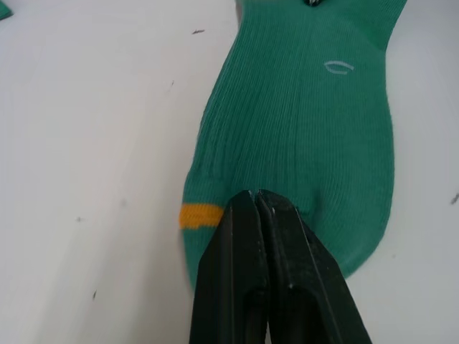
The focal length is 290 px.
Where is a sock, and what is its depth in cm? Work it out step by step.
Location: (297, 125)
Endpoints: (198, 136), (392, 148)
Span in the image = sqrt((392 - 198)^2 + (148 - 136)^2) = 194 px
Physical span ≈ 8.1 cm
Distance = focal length * physical span / span in the image = 290 * 8.1 / 194 = 12.1 cm
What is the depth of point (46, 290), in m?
0.108
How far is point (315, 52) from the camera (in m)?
0.141
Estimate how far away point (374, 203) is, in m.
0.102
